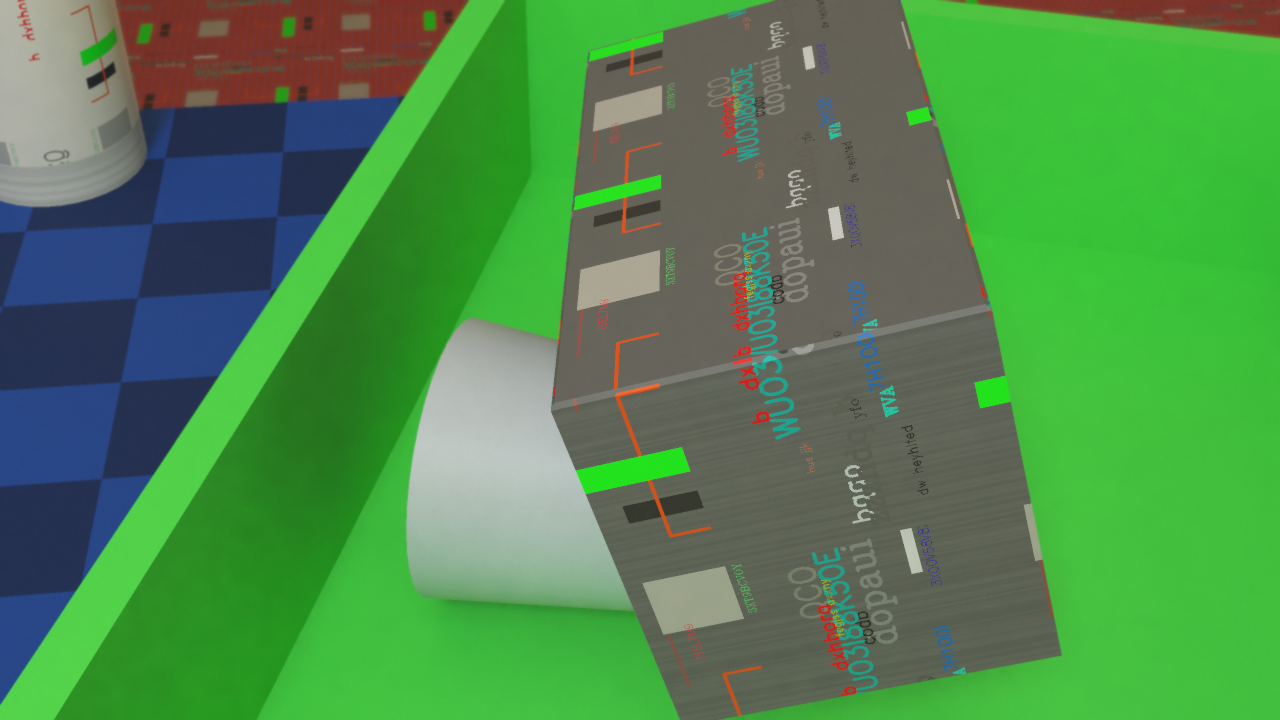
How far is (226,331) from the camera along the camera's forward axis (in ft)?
1.475

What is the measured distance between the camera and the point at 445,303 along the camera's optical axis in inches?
17.14

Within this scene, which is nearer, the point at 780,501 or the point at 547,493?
the point at 780,501

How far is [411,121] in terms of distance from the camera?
39.7 centimetres

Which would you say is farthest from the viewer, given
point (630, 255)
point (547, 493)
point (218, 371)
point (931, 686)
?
point (218, 371)

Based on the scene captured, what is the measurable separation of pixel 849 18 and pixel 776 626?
127mm

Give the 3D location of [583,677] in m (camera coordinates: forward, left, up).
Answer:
(0.351, 0.013, -0.071)

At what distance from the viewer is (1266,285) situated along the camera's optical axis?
18.47 inches

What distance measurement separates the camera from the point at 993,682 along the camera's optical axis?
35.2 centimetres

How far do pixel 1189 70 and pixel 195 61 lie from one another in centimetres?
215.0

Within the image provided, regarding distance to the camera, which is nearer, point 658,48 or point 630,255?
point 630,255

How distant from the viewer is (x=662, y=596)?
0.858 ft

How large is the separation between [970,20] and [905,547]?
234 mm

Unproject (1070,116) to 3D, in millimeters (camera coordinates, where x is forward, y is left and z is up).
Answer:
(456, -126, 71)

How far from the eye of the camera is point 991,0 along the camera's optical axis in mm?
2583

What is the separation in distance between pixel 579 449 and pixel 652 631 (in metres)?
0.041

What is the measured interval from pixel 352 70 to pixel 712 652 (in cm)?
220.5

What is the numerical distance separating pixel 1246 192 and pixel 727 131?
0.232m

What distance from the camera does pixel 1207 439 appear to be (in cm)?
41.6

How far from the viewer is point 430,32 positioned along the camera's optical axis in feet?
8.098

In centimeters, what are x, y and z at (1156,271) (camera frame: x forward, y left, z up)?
(47.4, -15.7, 2.7)

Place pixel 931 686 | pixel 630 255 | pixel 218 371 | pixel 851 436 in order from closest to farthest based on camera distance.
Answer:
pixel 851 436, pixel 630 255, pixel 931 686, pixel 218 371

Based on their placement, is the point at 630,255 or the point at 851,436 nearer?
the point at 851,436
